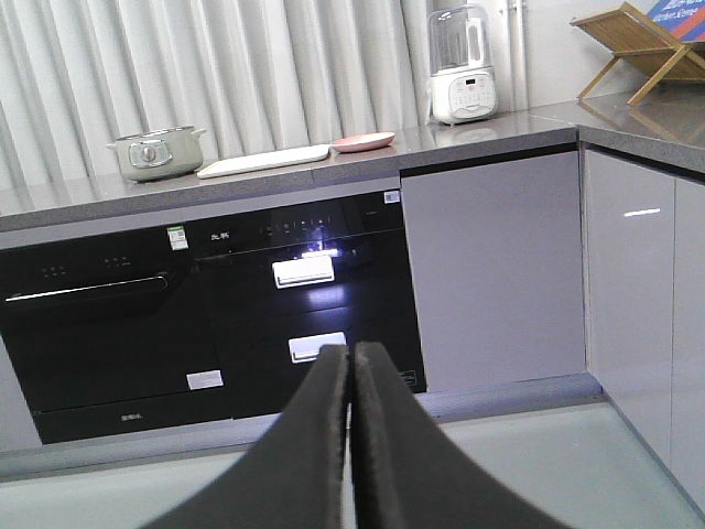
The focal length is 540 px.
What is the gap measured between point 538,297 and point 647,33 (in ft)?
2.603

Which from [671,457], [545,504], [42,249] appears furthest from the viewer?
[42,249]

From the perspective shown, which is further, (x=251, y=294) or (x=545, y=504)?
(x=251, y=294)

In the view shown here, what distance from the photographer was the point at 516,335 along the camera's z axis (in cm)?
159.1

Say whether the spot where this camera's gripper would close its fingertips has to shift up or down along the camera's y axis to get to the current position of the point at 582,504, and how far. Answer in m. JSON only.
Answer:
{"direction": "down", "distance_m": 0.567}

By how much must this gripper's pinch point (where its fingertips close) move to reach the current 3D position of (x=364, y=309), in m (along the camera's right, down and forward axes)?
(0.032, 0.144, 1.446)

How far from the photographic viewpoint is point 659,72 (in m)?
1.507

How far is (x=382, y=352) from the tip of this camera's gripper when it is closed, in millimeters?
13

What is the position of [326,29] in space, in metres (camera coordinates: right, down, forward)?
(-0.092, -0.776, 1.930)

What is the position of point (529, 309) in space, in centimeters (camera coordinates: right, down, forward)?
(50.3, 17.2, 156.3)

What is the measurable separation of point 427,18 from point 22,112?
152.8 cm

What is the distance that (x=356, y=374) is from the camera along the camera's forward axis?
0.102 meters

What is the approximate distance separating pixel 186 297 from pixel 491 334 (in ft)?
2.892

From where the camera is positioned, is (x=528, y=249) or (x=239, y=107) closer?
(x=528, y=249)

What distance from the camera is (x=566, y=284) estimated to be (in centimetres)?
153.8

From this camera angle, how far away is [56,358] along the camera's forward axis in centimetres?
159.6

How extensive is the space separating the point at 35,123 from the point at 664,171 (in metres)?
2.094

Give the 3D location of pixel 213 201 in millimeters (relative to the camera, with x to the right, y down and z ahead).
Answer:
(-373, -128, 1460)

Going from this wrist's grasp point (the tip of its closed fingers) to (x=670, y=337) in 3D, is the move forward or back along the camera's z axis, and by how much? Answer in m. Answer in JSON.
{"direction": "forward", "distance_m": 0.987}

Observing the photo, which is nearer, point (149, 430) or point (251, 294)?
point (251, 294)

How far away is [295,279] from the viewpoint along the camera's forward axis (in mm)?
1537

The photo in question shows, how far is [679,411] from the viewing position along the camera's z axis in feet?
3.672

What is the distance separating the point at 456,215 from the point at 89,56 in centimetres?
146.2

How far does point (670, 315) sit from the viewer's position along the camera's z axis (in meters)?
1.093

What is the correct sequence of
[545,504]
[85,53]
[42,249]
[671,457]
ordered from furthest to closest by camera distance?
[85,53] > [42,249] > [545,504] > [671,457]

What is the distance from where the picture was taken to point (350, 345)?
1604 millimetres

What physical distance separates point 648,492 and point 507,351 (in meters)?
0.481
